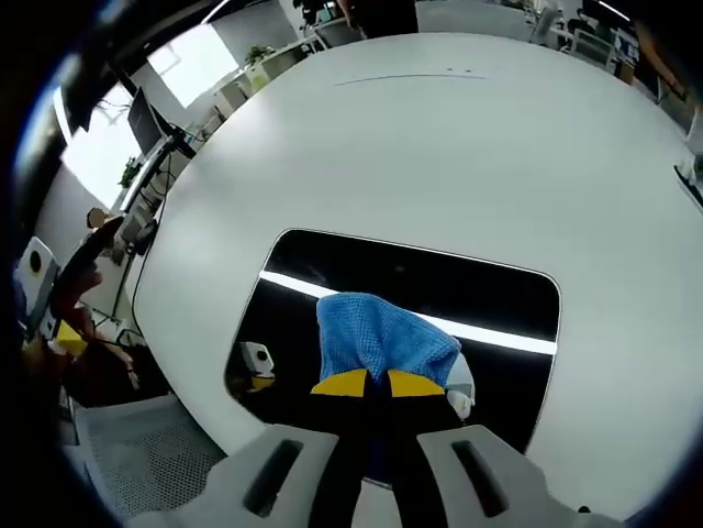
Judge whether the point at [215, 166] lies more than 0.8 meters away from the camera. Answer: No.
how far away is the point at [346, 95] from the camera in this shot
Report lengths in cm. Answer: About 32.9 centimeters.
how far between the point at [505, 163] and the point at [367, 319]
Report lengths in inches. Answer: Roughly 7.5 inches.
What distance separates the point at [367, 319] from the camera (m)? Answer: Around 0.117 meters.
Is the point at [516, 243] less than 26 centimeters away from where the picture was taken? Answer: Yes.
